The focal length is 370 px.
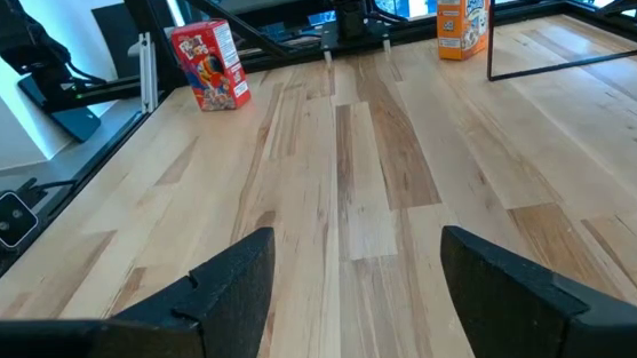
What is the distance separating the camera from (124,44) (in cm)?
354.0

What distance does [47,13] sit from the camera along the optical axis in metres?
3.048

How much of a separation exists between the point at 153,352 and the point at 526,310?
0.202 feet

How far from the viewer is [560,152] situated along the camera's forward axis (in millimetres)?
328

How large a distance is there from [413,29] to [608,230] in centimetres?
52.9

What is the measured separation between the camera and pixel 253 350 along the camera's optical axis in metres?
0.087

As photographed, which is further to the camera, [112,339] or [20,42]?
[20,42]

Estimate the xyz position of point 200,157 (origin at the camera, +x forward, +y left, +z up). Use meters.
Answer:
(0.467, 0.147, 0.027)

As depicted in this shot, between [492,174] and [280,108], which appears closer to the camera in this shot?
[492,174]

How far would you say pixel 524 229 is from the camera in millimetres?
266

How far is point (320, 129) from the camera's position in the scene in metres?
0.462

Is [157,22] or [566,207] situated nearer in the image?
[566,207]

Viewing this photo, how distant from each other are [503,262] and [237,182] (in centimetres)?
34.7

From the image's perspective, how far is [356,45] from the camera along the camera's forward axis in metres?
0.666

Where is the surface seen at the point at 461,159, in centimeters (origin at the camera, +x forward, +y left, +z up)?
(35.2, -13.7, 1.9)

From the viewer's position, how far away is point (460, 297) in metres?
0.093

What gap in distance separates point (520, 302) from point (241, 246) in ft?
0.203

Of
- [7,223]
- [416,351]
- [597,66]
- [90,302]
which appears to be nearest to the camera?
[416,351]

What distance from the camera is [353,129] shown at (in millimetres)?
444

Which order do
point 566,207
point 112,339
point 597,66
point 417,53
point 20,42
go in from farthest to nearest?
point 20,42
point 417,53
point 597,66
point 566,207
point 112,339

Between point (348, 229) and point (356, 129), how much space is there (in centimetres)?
17.1

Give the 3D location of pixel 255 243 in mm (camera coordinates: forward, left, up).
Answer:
(94, 16, -16)

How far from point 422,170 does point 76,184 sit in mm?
419
